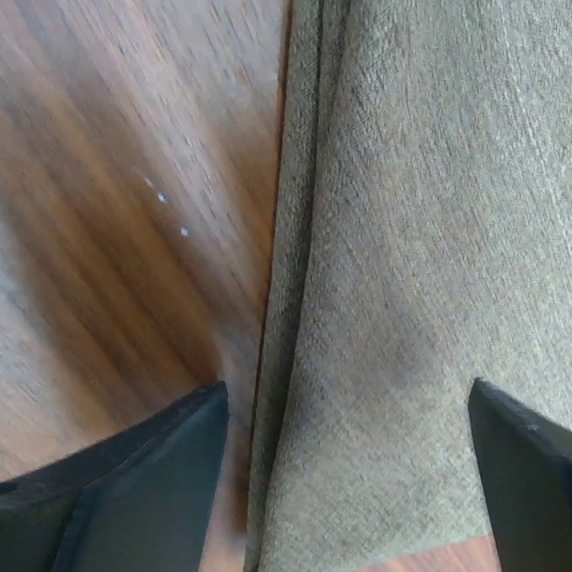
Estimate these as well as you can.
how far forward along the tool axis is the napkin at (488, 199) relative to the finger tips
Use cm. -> 5
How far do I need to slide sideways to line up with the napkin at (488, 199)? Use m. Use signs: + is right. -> +0.04
